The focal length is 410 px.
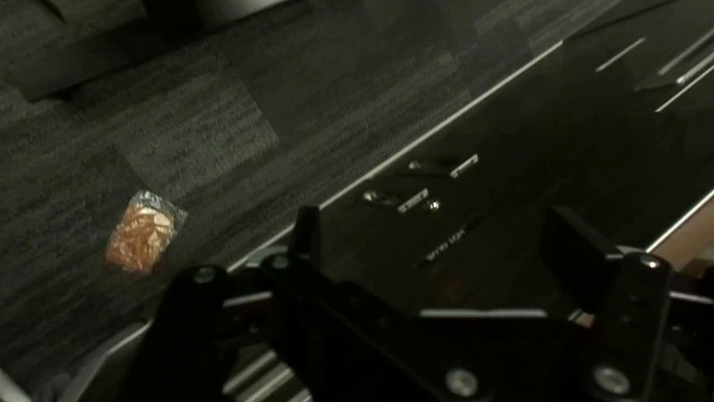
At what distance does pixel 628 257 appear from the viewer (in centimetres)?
11.8

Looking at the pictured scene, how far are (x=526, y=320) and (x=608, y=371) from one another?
25 millimetres

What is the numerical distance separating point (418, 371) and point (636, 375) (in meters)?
0.036

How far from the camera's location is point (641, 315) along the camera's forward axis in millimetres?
86

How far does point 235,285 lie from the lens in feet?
0.367

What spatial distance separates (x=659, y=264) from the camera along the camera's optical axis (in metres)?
0.114

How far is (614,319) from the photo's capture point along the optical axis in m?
0.084

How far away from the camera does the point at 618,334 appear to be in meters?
0.079

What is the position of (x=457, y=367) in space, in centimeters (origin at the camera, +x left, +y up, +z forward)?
(-1.7, -2.8, 6.9)

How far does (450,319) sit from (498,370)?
0.058 feet

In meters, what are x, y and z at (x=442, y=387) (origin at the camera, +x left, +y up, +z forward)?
(-0.014, -0.030, 0.067)

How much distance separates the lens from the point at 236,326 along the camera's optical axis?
11.3 centimetres

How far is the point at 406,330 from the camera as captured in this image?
0.079 m

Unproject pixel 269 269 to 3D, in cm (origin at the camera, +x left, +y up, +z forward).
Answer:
(2.4, -1.8, 11.1)

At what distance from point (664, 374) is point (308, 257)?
0.088 metres

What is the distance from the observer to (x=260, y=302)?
11.2 cm

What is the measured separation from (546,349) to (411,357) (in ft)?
0.107

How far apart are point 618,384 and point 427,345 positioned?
0.031m
